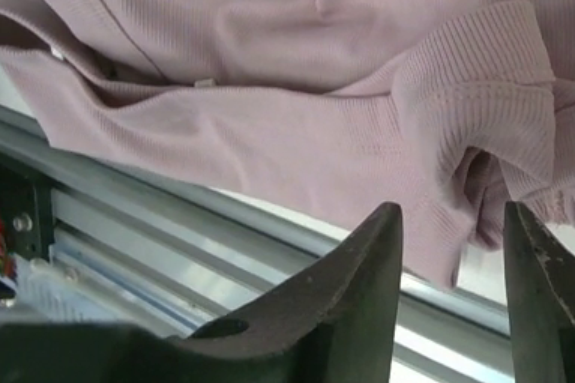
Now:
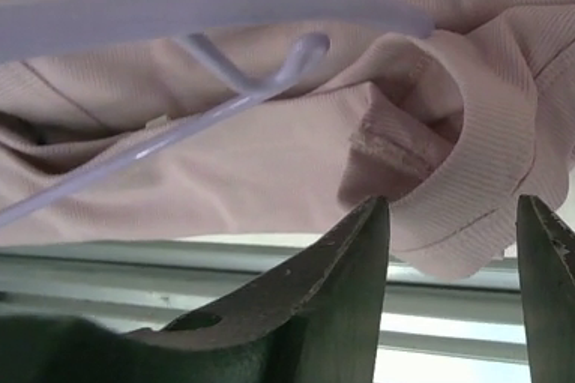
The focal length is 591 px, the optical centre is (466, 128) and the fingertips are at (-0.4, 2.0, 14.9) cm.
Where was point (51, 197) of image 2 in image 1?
[108, 122]
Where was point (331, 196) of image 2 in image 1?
[329, 187]
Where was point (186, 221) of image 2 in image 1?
[210, 172]
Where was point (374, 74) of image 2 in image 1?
[380, 92]
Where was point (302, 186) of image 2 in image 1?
[307, 172]
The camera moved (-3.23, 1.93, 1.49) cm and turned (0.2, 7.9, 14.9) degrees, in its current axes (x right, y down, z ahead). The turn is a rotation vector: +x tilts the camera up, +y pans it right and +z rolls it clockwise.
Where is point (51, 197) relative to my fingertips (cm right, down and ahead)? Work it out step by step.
Match in image 1: (108, 122)
Lens distortion: small
Without the rotation = (108, 122) rotated by (-0.2, -7.9, -14.9) degrees = (-1, 236)
Disparity in x = -1 - 51 = -52 px
Pixels from centre = -1 - 466 = -467 px
Depth = (focal length * move right - pixels from centre * move ahead) / disparity = (591 * (-3.23) - (-467) * 1.49) / (-52) = (-1908.93 - (-695.83)) / (-52) = -1213.1 / (-52) = 23.3 cm
Right of the camera ≈ -16.6 cm
Down from the camera ≈ 2.8 cm
Offset = (right, down, depth) - fingertips = (-16.6, 2.8, 23.3) - (-0.4, 2.0, 14.9) = (-16.2, 0.8, 8.4) cm
Between the fingers? no
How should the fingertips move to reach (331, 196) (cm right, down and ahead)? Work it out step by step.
Match in image 1: (329, 187)
Lens distortion: small
Without the rotation = (329, 187) rotated by (-0.2, -7.9, -14.9) degrees = (262, 237)
Disparity in x = 262 - 331 = -69 px
Pixels from centre = 262 - 466 = -204 px
Depth = (focal length * move right - pixels from centre * move ahead) / disparity = (591 * (-3.23) - (-204) * 1.49) / (-69) = (-1908.93 - (-303.96)) / (-69) = -1604.97 / (-69) = 23.3 cm
Right of the camera = (x - centre x) * depth / focal length = (331 - 466) * 23.3 / 591 = -5.3 cm
Down from the camera = (y - centre y) * depth / focal length = (196 - 128) * 23.3 / 591 = 2.7 cm
Offset = (right, down, depth) - fingertips = (-5.3, 2.7, 23.3) - (-0.4, 2.0, 14.9) = (-4.9, 0.7, 8.4) cm
Between the fingers? no
